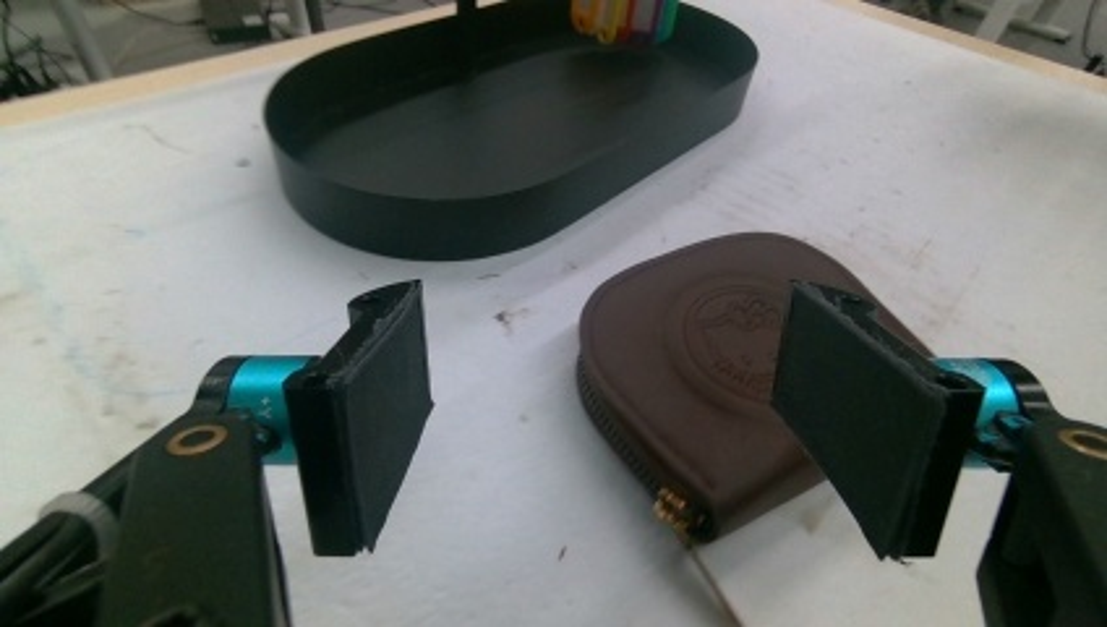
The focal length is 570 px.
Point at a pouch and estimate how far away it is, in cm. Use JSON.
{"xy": [729, 380], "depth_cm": 16.5}
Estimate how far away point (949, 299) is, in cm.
24.0
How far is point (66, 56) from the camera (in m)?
1.50
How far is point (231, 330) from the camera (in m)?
0.20
